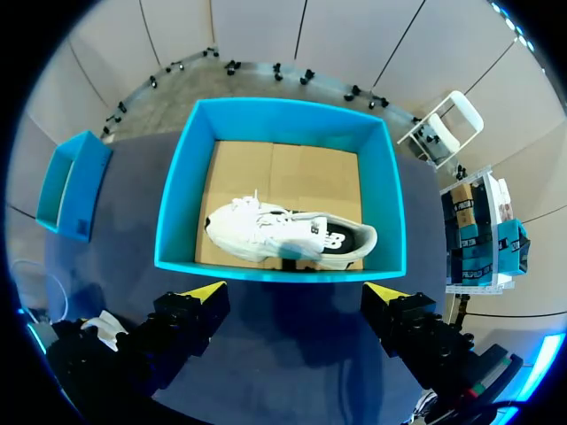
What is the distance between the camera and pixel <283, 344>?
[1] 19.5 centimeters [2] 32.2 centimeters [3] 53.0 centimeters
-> [2]
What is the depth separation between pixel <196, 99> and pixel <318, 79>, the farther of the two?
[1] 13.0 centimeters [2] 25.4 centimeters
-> [2]
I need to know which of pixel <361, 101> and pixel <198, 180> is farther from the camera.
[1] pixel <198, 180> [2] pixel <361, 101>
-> [2]
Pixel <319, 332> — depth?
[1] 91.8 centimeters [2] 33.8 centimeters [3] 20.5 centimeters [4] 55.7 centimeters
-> [2]
